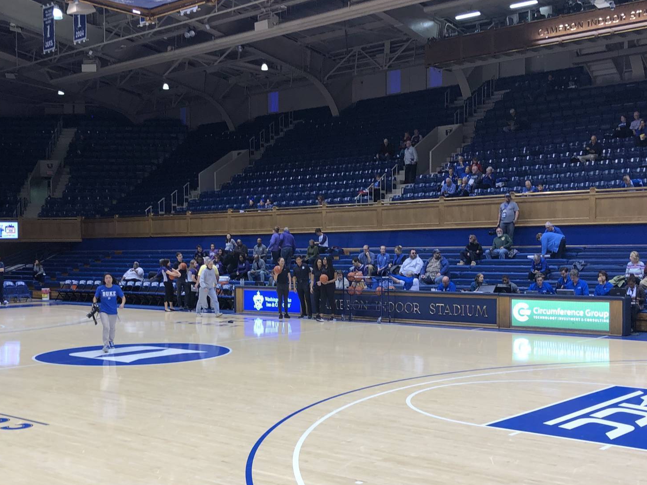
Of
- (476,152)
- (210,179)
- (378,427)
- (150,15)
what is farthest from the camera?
(210,179)

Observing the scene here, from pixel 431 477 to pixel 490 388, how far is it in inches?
164

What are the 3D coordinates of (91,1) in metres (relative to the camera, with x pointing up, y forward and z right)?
(2.97, 9.74, -2.87)

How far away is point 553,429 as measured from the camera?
25.0 ft

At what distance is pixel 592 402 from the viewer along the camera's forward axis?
355 inches

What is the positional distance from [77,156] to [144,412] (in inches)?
1252

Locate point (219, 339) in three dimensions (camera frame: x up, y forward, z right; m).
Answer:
(-2.00, 15.88, -2.14)

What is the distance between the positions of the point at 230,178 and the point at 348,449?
94.4 feet

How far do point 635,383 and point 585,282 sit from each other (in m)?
7.12

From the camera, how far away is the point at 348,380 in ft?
34.6

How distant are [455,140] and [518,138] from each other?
3.19 metres

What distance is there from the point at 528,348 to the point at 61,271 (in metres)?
23.9

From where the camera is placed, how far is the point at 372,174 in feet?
91.1

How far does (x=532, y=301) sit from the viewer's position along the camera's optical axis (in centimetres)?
1741

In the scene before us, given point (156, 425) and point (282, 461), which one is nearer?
point (282, 461)

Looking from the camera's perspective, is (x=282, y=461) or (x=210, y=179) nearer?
(x=282, y=461)

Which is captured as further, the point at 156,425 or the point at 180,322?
the point at 180,322

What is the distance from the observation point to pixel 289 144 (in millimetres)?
33767

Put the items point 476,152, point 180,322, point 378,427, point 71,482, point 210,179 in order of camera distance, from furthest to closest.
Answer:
1. point 210,179
2. point 476,152
3. point 180,322
4. point 378,427
5. point 71,482

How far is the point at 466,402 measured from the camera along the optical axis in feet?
29.8

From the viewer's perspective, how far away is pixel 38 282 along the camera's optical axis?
99.4 feet

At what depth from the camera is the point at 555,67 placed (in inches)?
1152

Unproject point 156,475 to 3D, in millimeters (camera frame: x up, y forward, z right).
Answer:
(-1852, 6072, -1327)
